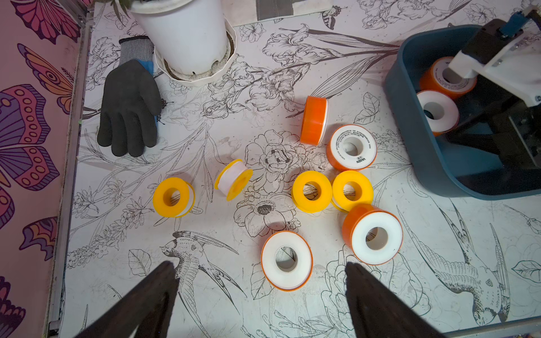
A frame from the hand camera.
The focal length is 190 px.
In a left-to-right scan of the image, is the blue box at (438, 164) met before or after the midpoint?
Answer: After.
To slide the blue box at (438, 164) to the horizontal centre of the photo, which way should it move, left or right?
Answer: Left.
